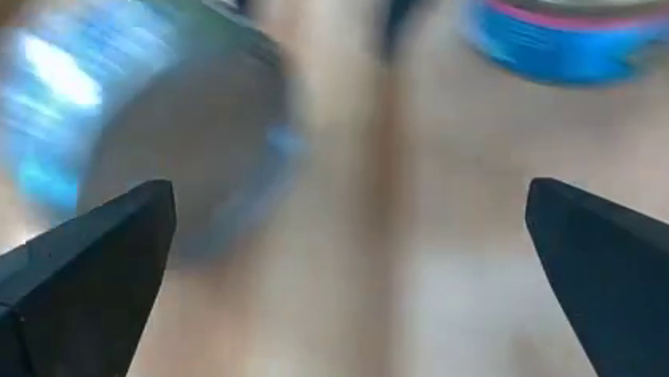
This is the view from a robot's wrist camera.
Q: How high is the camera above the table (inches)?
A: About 6in.
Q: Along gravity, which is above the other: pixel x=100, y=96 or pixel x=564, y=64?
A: Pixel x=100, y=96.
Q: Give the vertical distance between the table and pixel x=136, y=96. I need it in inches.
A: About 3in.
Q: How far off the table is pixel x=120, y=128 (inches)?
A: About 3in.
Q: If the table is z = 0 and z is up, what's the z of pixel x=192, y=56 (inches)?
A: About 3in.
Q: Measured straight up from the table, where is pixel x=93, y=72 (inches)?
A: About 3in.
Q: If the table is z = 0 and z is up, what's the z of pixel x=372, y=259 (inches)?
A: About 0in.
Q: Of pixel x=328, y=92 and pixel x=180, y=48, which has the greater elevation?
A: Pixel x=180, y=48.
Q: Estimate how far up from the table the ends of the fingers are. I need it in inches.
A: About 2in.
